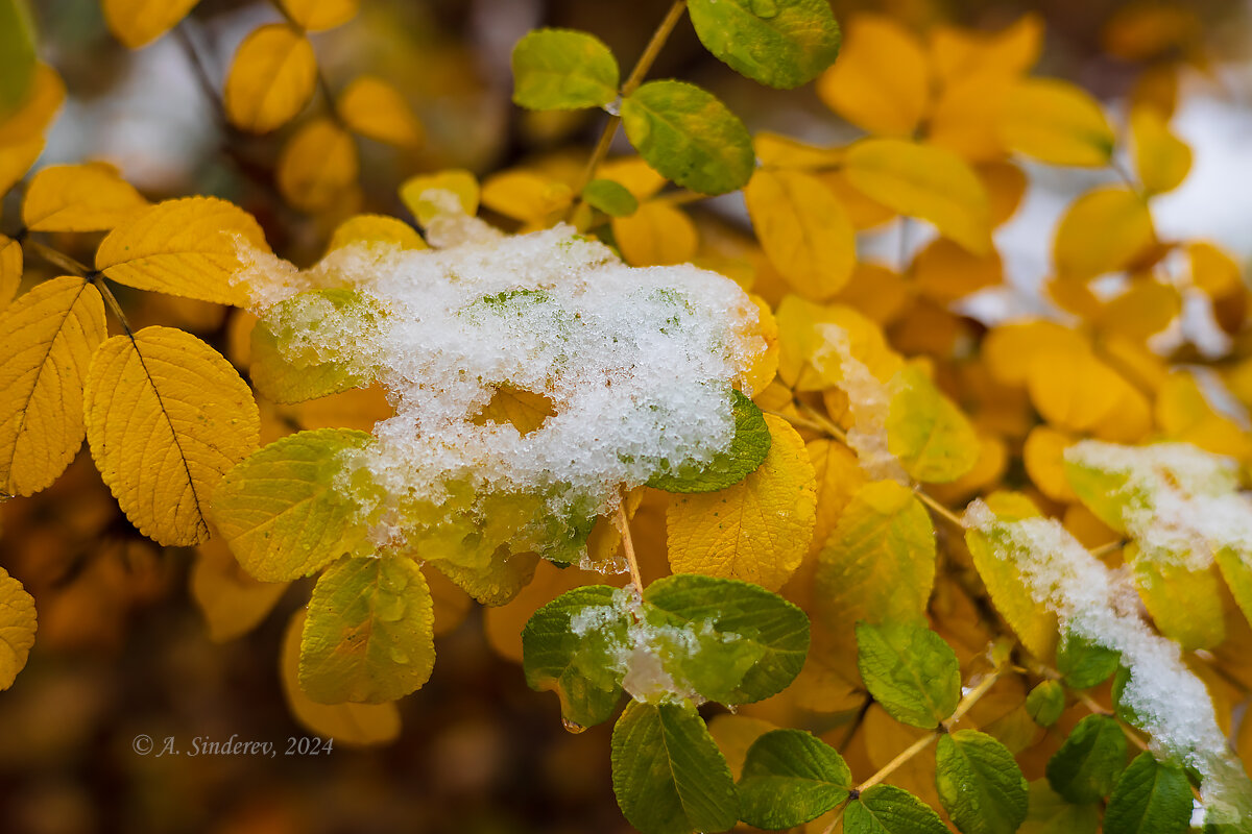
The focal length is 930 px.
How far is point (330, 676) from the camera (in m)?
0.15
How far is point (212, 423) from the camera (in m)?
0.15
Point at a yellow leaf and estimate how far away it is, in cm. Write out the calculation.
Pixel: (167, 428)
Opposite edges: (154, 326), (179, 544)
Size in the image = √((179 - 154)² + (544 - 326)²) = 219 px
Physical size ≈ 3.6 cm
Distance = focal length × physical size / size in the image = 930 × 3.6 / 219 = 15.3 cm
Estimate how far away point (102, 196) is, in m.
0.17
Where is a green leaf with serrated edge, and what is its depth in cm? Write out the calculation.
Pixel: (732, 635)
Opposite edges: (651, 584), (795, 676)
Size in the image = √((795 - 651)² + (676 - 584)²) = 171 px
Physical size ≈ 2.7 cm
Distance = focal length × physical size / size in the image = 930 × 2.7 / 171 = 14.7 cm
